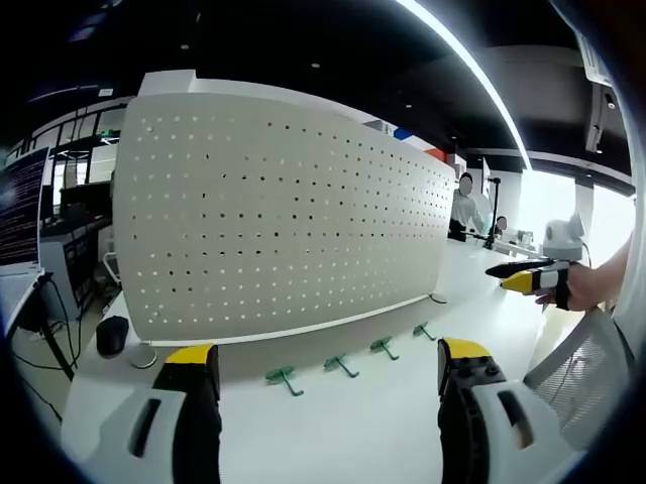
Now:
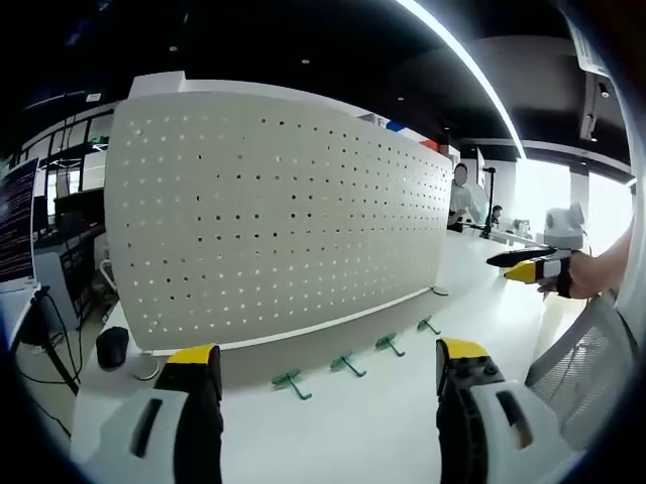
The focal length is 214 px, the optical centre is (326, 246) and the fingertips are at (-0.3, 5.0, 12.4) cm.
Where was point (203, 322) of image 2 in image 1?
[202, 315]
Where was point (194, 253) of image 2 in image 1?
[197, 249]
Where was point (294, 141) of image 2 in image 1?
[298, 145]
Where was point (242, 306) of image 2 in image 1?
[241, 302]
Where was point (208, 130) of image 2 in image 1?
[216, 131]
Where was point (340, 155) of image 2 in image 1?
[343, 160]
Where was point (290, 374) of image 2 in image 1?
[284, 370]
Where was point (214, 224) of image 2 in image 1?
[218, 221]
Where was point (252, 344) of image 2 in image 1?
[250, 340]
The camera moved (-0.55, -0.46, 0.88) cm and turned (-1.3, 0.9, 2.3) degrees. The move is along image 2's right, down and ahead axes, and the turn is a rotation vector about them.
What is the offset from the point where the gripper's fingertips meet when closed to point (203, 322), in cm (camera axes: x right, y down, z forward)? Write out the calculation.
Match in image 1: (202, 315)
Lens distortion: too large to triangulate
Estimated depth ≈ 25.9 cm
Right of the camera ≈ -17.9 cm
Down from the camera ≈ 11.0 cm
From the fingertips = (right, down, depth) - fingertips = (-17.9, 11.0, 25.9) - (-0.3, 5.0, 12.4) = (-17.6, 6.0, 13.5) cm
Between the fingers? no
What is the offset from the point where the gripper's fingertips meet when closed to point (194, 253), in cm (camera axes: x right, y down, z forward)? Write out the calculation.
Match in image 1: (197, 249)
Lens distortion: too large to triangulate
Estimated depth ≈ 23.5 cm
Right of the camera ≈ -16.8 cm
Down from the camera ≈ 0.9 cm
From the fingertips = (right, down, depth) - fingertips = (-16.8, 0.9, 23.5) - (-0.3, 5.0, 12.4) = (-16.5, -4.1, 11.1) cm
Between the fingers? no
